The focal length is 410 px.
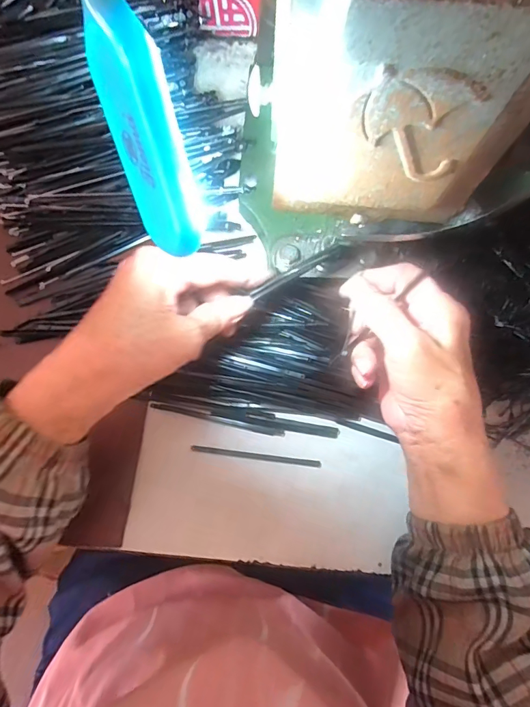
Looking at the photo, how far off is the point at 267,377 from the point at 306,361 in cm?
3.3

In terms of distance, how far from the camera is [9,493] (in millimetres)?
200

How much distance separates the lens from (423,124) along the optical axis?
0.142 metres

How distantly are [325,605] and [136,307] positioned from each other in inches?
13.41

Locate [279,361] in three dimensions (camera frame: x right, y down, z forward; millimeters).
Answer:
(12, 6, 322)

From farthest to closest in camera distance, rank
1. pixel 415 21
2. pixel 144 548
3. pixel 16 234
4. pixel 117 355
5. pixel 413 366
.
pixel 16 234, pixel 144 548, pixel 413 366, pixel 117 355, pixel 415 21

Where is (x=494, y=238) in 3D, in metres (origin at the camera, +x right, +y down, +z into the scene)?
(0.184, -0.092, 0.329)

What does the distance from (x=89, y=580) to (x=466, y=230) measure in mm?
477

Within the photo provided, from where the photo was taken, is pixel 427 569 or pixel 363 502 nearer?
pixel 427 569

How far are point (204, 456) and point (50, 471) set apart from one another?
12.0 centimetres

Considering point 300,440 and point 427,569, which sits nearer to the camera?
point 427,569

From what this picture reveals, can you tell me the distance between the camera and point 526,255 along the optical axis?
1.059 feet

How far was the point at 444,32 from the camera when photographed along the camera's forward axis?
11.2 cm

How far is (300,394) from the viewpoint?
1.060ft

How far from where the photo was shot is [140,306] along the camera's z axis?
0.223m

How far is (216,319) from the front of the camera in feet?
0.857

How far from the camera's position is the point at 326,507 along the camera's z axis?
0.311 metres

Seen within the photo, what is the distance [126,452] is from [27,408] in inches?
4.64

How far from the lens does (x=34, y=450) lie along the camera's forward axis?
0.210m

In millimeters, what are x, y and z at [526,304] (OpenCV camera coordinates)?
(206, -38, 322)

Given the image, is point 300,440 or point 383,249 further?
point 383,249

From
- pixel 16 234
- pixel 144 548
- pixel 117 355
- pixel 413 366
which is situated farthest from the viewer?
pixel 16 234

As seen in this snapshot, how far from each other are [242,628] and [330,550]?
0.103 m
